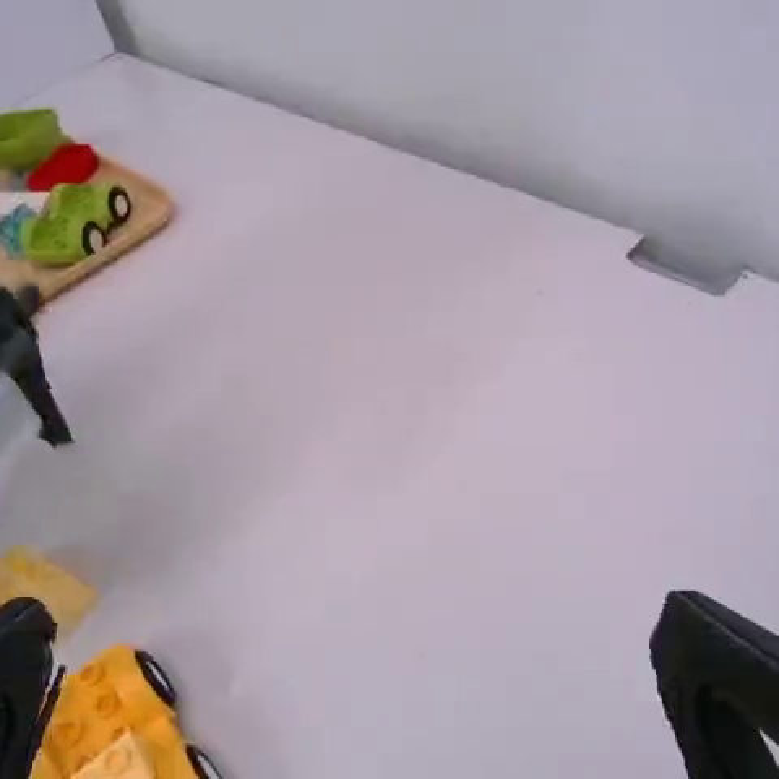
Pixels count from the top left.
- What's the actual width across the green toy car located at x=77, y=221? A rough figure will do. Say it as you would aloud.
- nine centimetres
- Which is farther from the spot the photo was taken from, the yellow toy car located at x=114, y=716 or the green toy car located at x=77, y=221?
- the green toy car
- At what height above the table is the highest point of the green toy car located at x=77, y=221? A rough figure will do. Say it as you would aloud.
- three centimetres
